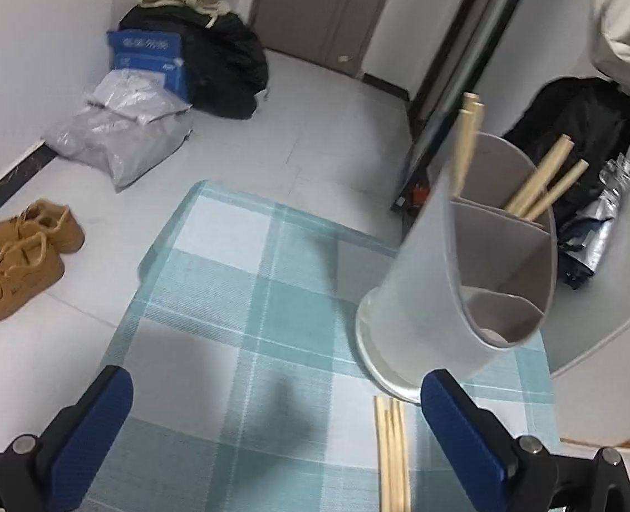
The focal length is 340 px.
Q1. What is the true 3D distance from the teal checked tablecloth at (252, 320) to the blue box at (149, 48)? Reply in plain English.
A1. The estimated distance from the blue box at (149, 48) to the teal checked tablecloth at (252, 320) is 109.6 cm.

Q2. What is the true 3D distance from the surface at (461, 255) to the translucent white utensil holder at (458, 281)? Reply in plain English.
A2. The estimated distance from the translucent white utensil holder at (458, 281) to the surface at (461, 255) is 4.8 cm.

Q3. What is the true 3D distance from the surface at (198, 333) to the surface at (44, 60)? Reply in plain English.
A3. The estimated distance from the surface at (44, 60) to the surface at (198, 333) is 98.3 cm.

